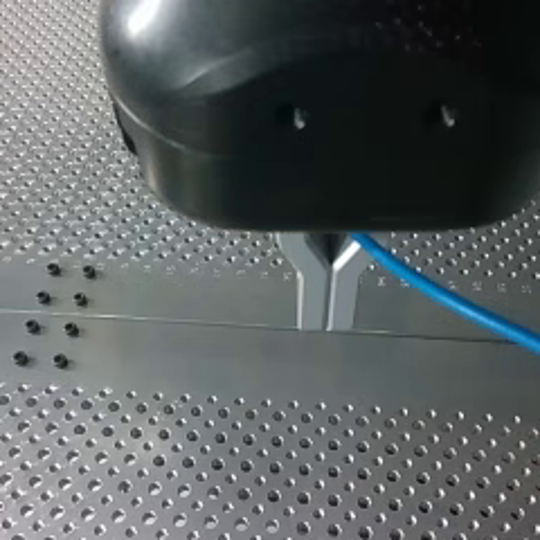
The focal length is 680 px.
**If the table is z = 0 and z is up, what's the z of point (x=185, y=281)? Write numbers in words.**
Zero inches

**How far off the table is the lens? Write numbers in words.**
Seventeen inches

